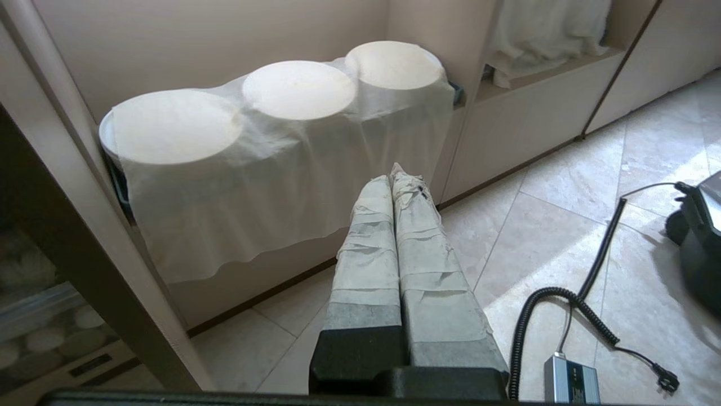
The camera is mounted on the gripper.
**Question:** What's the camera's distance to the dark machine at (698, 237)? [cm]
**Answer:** 104.5 centimetres

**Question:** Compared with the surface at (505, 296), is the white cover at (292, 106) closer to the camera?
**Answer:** Yes

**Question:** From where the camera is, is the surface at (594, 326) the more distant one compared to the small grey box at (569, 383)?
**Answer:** Yes

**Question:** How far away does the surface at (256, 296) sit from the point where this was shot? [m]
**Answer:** 0.942 metres

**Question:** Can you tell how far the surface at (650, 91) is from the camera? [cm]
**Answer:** 175.3 centimetres

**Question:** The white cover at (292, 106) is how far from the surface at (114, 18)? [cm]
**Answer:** 38.4 centimetres

